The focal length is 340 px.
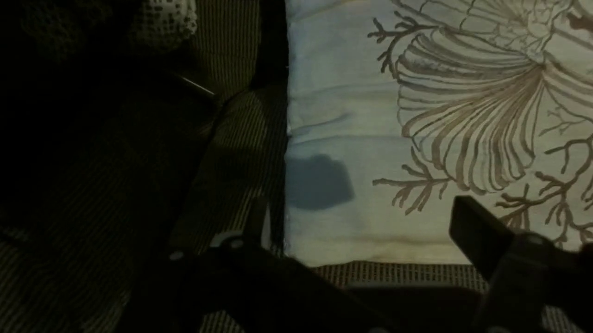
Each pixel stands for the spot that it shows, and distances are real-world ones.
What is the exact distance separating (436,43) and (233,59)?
28.6 centimetres

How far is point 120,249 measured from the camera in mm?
321

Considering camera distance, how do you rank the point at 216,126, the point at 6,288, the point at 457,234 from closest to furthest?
the point at 457,234 < the point at 6,288 < the point at 216,126

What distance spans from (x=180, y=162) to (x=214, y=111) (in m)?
0.107

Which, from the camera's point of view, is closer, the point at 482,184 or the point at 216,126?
the point at 482,184

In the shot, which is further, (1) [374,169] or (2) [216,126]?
(2) [216,126]

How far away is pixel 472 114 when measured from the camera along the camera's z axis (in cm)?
29.4

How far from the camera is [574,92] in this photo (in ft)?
0.954

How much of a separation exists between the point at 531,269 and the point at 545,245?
0.089ft

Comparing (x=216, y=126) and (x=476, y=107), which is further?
(x=216, y=126)

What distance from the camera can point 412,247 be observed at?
0.302 metres

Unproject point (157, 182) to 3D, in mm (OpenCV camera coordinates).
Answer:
(-157, 16, 377)

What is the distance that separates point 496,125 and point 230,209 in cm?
26.2

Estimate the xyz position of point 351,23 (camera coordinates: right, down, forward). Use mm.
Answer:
(50, -137, 319)

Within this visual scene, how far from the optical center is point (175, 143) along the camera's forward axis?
417 millimetres

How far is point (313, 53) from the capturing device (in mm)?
330

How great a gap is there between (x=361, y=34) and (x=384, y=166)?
125 mm

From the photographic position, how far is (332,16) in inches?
12.91

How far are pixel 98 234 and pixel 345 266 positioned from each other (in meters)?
0.227

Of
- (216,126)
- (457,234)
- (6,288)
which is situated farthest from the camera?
(216,126)

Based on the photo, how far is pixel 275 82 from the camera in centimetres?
48.3

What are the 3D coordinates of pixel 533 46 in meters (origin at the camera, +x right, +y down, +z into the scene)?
(0.202, -0.105, 0.293)

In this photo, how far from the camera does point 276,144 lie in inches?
15.61
